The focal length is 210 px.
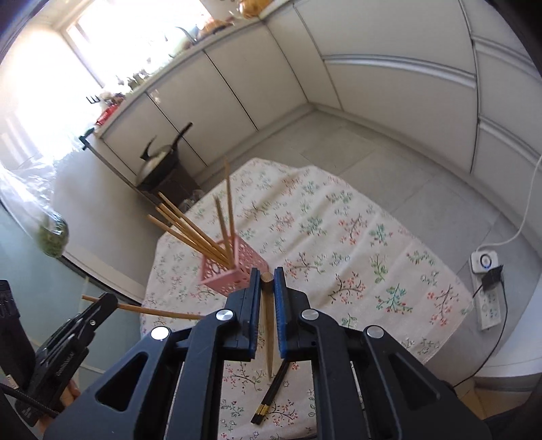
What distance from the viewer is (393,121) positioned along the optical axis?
648 mm

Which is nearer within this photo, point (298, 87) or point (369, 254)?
point (369, 254)

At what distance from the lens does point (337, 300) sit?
0.28 metres

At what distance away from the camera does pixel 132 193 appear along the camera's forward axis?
101.5 cm

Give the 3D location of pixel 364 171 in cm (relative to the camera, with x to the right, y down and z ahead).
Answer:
(39.0, -21.0, 75.7)

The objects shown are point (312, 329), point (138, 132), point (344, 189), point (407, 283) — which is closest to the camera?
point (312, 329)

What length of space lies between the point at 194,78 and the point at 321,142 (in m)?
0.81

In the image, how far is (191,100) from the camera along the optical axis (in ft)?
3.28

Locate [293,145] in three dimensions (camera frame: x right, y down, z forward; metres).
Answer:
(0.146, -0.447, 1.129)

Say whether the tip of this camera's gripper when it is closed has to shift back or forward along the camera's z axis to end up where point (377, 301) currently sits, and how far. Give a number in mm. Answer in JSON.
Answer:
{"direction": "forward", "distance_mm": 122}

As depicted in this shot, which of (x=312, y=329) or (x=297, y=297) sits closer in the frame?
(x=312, y=329)

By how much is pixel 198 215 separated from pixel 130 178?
2.800ft

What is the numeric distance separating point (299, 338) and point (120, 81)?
6.613 ft

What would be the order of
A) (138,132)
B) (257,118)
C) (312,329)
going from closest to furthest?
1. (312,329)
2. (138,132)
3. (257,118)

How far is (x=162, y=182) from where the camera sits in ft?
3.17

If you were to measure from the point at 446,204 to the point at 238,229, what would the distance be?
65.7 centimetres

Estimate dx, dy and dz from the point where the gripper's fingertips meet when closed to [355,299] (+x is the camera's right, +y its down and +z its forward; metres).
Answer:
(0.127, 0.074, 0.142)

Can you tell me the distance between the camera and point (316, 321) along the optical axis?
2.97 inches

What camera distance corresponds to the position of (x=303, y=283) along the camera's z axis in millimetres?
329

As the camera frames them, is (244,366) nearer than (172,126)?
Yes

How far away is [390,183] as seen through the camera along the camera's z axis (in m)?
0.66

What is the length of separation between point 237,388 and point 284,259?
9.70 inches

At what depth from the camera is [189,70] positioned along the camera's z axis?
0.88m

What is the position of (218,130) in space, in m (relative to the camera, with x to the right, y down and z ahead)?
(-0.306, -0.581, 1.179)

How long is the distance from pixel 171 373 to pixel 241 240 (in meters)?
0.27

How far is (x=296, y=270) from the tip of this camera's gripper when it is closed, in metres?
0.23

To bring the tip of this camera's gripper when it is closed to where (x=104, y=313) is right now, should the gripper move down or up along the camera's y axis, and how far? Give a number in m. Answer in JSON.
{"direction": "down", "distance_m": 0.048}
